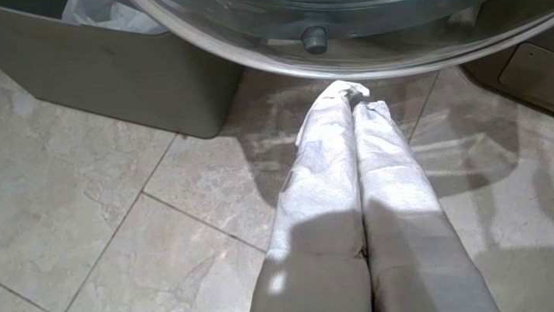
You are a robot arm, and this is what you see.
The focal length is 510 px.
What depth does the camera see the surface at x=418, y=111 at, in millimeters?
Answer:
799 millimeters.
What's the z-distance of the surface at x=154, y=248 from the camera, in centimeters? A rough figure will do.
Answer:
76 centimeters.
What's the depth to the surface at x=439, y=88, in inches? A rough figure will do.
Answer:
32 inches.
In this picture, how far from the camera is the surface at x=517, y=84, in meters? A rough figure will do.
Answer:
0.75 meters.
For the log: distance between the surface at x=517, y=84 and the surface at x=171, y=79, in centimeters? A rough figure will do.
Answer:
51 centimeters.
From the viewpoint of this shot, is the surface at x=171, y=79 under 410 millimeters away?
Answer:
Nope.
